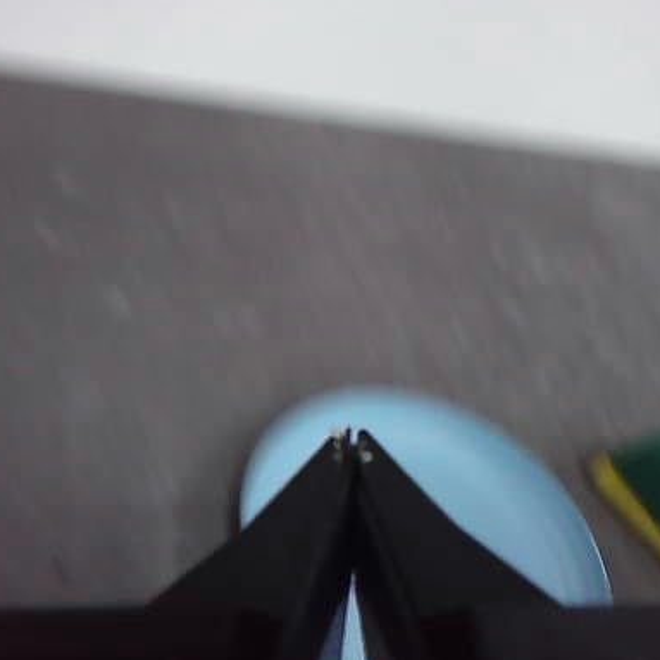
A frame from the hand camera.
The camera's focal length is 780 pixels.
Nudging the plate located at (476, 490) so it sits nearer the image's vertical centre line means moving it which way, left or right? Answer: Left
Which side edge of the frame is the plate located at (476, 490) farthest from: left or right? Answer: Left
